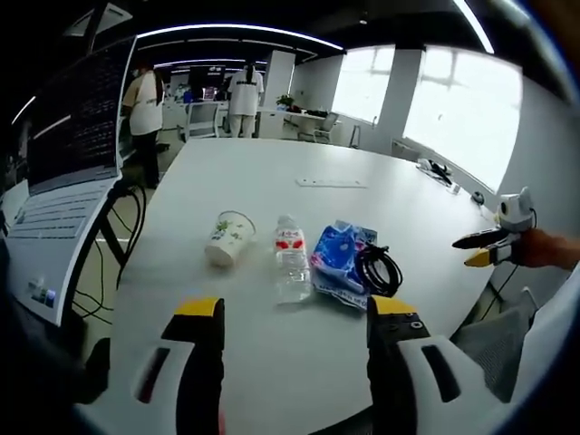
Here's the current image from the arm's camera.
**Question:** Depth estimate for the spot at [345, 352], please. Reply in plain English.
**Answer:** Around 0.21 m.

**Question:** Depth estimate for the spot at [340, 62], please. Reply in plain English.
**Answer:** Around 3.55 m.

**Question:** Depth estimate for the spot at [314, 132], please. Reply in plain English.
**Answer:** Around 3.17 m.

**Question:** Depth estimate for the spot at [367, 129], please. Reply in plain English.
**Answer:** Around 3.20 m.

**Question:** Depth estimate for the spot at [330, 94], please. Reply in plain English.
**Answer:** Around 4.15 m.

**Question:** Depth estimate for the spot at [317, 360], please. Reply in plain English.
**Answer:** Around 0.20 m.

